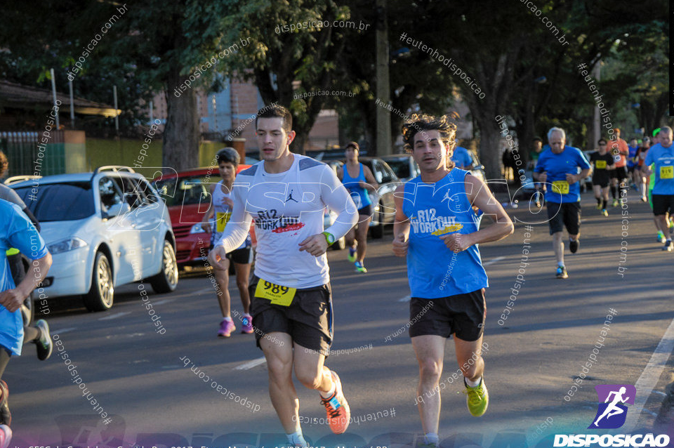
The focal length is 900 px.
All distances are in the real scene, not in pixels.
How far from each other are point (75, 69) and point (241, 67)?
3833 millimetres

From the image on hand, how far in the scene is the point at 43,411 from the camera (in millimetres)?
6315

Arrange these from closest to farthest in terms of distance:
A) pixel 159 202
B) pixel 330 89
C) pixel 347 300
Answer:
pixel 347 300, pixel 159 202, pixel 330 89

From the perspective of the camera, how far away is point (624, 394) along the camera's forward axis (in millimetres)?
6013

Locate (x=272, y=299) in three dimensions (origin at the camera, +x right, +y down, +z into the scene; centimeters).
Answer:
(-37, 43, 513)

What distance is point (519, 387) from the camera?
644 cm

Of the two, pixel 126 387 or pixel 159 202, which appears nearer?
pixel 126 387

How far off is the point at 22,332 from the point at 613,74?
6938cm

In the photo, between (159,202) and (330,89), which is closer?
(159,202)

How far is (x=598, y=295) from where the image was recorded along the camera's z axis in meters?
10.5

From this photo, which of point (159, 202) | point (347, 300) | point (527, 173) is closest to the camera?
point (347, 300)

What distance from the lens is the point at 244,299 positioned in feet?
29.6

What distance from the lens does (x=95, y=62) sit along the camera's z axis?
19.9 m

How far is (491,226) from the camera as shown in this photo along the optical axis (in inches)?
205

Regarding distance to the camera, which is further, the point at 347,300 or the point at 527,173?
the point at 527,173

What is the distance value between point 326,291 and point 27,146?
18.1 m

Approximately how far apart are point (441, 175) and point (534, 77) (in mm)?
34327

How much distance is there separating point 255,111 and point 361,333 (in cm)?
3933

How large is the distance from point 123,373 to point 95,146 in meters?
16.9

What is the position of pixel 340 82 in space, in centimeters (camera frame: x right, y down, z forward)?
(11, -401, 2555)

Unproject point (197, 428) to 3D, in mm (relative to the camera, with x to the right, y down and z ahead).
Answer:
(-877, 1288, 5668)

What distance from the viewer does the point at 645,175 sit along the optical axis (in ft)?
50.1

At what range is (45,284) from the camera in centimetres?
1041
